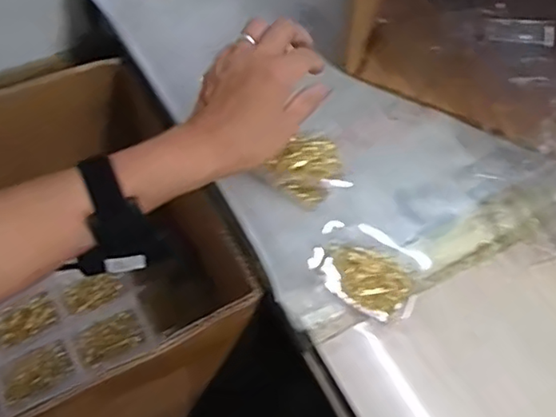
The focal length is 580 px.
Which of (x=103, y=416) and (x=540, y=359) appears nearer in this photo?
(x=540, y=359)

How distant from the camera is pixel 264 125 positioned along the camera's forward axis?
41.8cm

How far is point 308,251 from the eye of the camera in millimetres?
476

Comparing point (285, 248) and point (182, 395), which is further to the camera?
point (182, 395)

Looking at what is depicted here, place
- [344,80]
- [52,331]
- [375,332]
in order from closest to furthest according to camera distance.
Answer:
[375,332] < [344,80] < [52,331]

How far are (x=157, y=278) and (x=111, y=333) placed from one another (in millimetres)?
85

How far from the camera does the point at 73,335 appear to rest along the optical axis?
26.24 inches

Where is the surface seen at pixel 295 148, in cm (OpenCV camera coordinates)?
(1.5, -5.1, 49.8)

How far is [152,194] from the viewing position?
40.2 cm

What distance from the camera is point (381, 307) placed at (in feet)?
1.509

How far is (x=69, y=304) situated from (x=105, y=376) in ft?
0.874

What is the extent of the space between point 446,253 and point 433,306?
5.2cm

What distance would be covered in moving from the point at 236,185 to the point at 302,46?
0.127 meters

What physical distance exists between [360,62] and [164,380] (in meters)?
0.363

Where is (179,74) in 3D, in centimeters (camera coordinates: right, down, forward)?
(-10.4, -14.1, 61.6)

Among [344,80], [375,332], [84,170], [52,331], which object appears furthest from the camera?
[52,331]

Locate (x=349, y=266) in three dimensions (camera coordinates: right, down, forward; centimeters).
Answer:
(5.7, 4.7, 46.8)

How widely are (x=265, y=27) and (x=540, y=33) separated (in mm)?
241

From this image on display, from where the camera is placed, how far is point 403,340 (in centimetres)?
45.4

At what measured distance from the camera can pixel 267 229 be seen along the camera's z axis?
0.493 metres

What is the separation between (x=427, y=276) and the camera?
484 mm

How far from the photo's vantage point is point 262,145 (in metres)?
0.424

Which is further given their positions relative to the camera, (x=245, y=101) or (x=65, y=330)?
(x=65, y=330)
